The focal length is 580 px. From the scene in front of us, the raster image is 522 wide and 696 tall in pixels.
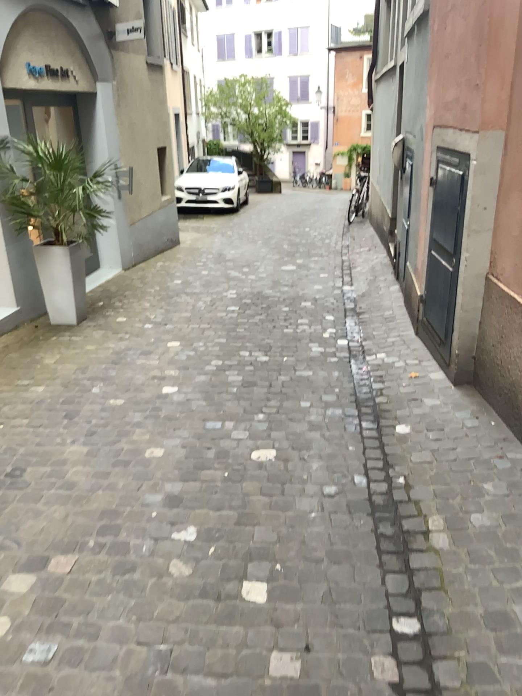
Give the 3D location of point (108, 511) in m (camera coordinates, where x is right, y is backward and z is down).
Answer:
(-0.64, -2.46, 0.72)

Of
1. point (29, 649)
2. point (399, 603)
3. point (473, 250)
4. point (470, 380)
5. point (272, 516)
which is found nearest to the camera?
point (29, 649)

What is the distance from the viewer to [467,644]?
1.79 meters

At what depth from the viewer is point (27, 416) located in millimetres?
3334

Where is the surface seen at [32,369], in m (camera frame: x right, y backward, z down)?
(-1.57, -4.00, 0.20)

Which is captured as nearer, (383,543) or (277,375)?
(383,543)

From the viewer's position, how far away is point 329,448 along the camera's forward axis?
9.75 ft

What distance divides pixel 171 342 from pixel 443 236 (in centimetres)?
213

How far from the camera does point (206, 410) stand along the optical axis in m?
3.41

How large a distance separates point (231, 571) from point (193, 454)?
0.88 meters

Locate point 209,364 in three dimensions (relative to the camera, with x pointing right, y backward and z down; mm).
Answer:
(-356, -4090, 169)

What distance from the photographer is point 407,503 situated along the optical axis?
250 centimetres

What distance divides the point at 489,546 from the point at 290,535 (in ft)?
2.46

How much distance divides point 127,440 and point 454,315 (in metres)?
2.00

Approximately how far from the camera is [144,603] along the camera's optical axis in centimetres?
197

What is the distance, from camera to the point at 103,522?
7.85ft

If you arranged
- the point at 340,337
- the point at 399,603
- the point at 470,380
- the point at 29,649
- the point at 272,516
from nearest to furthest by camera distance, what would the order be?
the point at 29,649, the point at 399,603, the point at 272,516, the point at 470,380, the point at 340,337

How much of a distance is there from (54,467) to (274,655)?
1.50m

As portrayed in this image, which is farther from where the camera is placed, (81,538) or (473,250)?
(473,250)

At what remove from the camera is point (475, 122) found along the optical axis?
10.4 ft

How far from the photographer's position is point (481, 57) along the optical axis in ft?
10.2

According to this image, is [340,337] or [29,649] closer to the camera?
[29,649]

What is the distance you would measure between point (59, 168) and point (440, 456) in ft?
12.0
